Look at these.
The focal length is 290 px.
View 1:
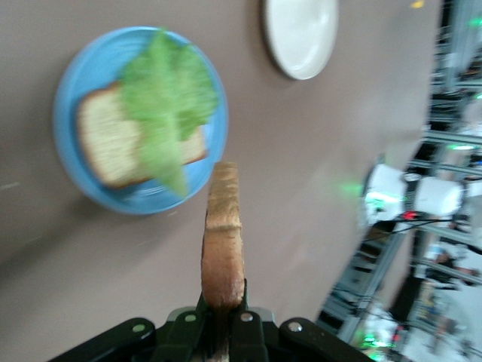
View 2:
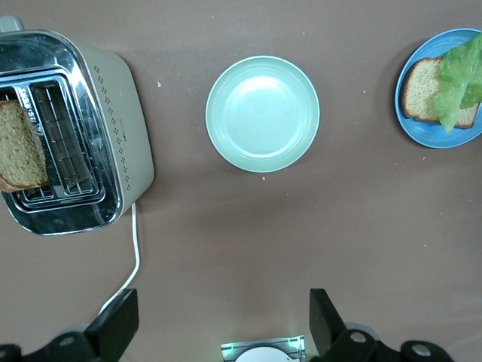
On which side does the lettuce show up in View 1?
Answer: left
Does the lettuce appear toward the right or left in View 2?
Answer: right
